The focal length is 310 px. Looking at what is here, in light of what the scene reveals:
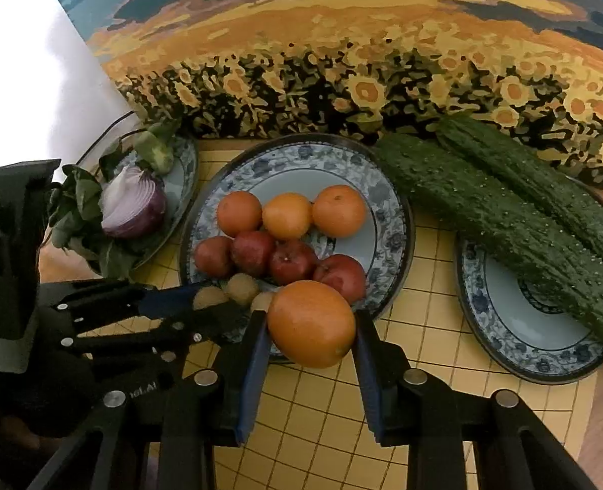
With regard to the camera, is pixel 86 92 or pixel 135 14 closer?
pixel 135 14

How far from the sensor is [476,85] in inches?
6.05

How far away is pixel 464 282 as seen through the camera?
0.544ft

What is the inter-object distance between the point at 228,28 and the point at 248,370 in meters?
0.22

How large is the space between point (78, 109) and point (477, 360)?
512 millimetres

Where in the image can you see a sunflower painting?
(362,27)

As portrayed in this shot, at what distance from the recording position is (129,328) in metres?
0.25

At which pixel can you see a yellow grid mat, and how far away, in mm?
(327, 445), 164 mm

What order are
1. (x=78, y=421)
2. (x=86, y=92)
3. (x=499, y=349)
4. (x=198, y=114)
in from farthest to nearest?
(x=86, y=92) → (x=198, y=114) → (x=499, y=349) → (x=78, y=421)

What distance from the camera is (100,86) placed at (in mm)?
306

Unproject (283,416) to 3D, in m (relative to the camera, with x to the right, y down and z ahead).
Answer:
(-0.013, 0.112, 0.180)

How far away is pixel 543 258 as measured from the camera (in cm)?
12.3

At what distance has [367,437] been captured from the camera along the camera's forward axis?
0.16 meters

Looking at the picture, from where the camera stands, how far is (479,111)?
6.68 inches

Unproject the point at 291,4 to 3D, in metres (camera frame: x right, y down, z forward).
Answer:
(-0.008, -0.149, 0.150)

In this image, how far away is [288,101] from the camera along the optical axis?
0.755ft

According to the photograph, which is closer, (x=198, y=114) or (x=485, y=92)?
(x=485, y=92)

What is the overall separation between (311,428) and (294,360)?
0.10 metres

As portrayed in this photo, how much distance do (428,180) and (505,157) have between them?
0.171 feet
